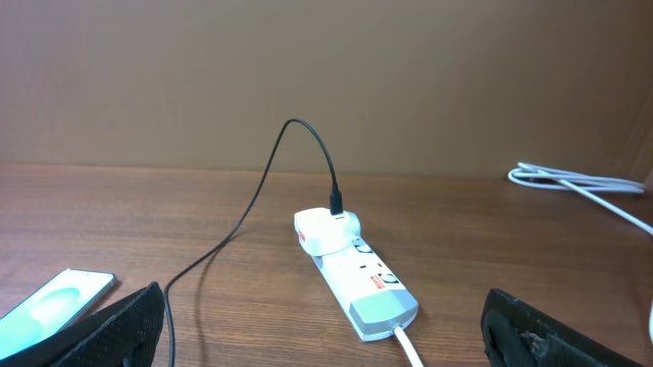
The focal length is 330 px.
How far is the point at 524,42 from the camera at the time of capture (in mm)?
528

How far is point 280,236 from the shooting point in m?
0.452

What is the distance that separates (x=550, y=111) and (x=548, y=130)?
0.117 ft

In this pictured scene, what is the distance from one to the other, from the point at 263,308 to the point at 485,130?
49.2cm

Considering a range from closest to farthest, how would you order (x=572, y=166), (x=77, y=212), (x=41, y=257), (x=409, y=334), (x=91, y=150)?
(x=409, y=334) < (x=41, y=257) < (x=77, y=212) < (x=572, y=166) < (x=91, y=150)

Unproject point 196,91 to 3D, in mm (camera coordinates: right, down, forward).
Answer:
(-230, -166, 599)

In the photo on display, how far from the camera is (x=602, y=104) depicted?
56.2 centimetres

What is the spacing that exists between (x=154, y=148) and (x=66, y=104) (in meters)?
0.178

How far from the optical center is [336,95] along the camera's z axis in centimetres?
58.7

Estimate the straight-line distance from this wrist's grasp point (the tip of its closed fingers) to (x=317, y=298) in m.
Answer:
0.269

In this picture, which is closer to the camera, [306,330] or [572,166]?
[306,330]

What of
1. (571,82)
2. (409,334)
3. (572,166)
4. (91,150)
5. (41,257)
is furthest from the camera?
(91,150)

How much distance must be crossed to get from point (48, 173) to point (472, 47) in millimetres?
812

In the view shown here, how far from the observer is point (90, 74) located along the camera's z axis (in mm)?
599

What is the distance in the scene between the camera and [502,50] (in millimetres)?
536

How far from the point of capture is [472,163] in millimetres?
625

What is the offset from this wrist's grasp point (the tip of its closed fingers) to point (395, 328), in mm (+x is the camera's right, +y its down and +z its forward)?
(65, 97, 202)

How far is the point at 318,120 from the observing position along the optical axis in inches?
23.95

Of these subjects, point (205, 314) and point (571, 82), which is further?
point (571, 82)

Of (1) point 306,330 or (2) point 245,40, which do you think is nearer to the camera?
(1) point 306,330

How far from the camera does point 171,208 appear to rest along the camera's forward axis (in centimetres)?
52.0

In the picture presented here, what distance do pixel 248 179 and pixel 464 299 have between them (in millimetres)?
415

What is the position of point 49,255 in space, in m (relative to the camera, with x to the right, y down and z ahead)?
(-0.342, 0.091, 0.410)

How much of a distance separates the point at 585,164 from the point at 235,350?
2.213ft

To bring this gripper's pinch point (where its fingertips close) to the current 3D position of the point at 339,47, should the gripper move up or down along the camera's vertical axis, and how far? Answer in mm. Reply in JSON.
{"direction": "up", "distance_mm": 260}

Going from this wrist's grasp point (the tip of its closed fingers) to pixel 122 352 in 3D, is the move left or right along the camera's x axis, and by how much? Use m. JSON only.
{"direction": "left", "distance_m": 0.047}

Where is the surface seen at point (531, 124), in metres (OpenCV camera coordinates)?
(0.370, -0.103, 0.585)
